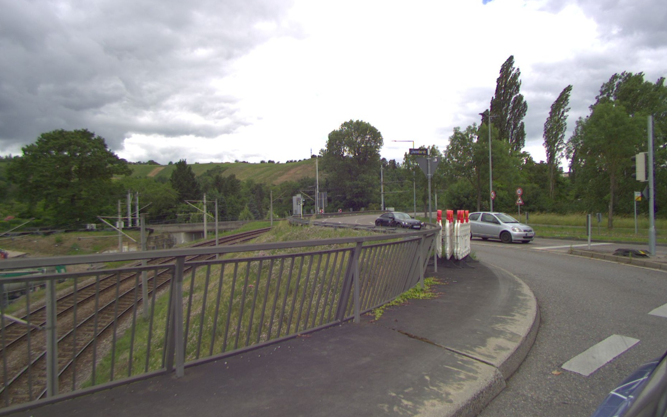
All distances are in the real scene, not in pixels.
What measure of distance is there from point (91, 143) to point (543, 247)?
3149 inches

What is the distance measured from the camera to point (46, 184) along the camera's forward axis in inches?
2757

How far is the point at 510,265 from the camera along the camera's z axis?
10295mm

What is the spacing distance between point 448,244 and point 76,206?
84738mm

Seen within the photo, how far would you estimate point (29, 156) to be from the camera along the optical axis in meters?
67.8

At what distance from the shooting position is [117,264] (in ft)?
114

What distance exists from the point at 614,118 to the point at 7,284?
4457cm

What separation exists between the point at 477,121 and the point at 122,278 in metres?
35.4

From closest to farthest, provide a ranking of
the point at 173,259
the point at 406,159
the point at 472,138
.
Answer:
the point at 173,259 → the point at 472,138 → the point at 406,159

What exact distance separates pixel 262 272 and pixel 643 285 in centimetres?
1386

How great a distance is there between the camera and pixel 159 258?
126ft

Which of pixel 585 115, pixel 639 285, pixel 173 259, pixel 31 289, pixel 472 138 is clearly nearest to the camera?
pixel 639 285

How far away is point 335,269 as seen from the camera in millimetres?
12304

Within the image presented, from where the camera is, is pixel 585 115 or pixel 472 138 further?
pixel 472 138

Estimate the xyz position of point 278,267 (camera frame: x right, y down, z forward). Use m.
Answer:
(-2.28, 2.36, 15.74)

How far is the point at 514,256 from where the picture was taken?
12.5 meters

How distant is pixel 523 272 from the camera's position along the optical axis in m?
9.23

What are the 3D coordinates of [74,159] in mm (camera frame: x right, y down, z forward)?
(-47925, -8730, 68165)

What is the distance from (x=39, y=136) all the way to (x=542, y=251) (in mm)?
89637

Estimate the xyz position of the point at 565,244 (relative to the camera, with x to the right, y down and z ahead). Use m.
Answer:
(9.94, 1.51, 16.71)

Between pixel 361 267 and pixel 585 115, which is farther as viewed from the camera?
pixel 585 115

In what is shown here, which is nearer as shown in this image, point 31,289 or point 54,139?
point 31,289

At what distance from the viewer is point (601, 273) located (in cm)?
907
